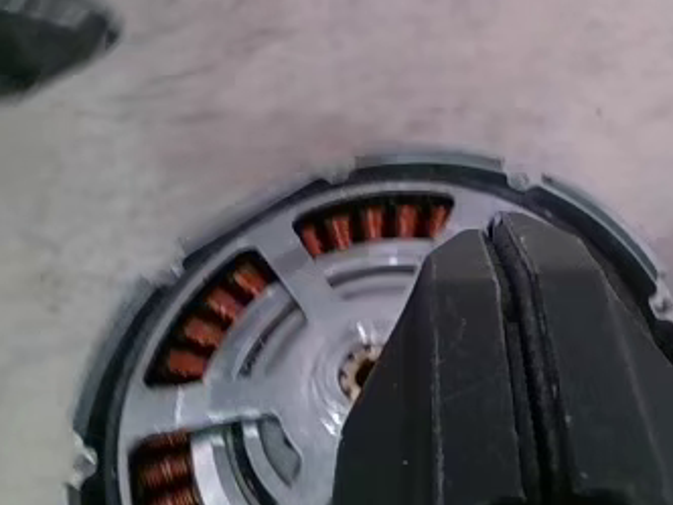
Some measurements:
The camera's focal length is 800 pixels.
<question>Does the spot at x=521, y=13 or the spot at x=278, y=443 sit farther from the camera? Reply in plain English.</question>
<answer>Of the pair the spot at x=521, y=13 and the spot at x=278, y=443, the one farther out is the spot at x=521, y=13.</answer>
<question>From the viewpoint of this shot, is the spot at x=57, y=220 under 9.2cm away?</question>
<answer>No</answer>
<question>So how far away from us is the spot at x=252, y=349 in this picture (cm)? No need to be exact. Reply in plain English.</question>
<answer>The spot at x=252, y=349 sits 14cm from the camera.</answer>
<question>For this image, determine the depth of the spot at x=92, y=268. Answer in cm. No need to be exact. Reply in plain English.</question>
<answer>The picture puts the spot at x=92, y=268 at a depth of 19cm.</answer>
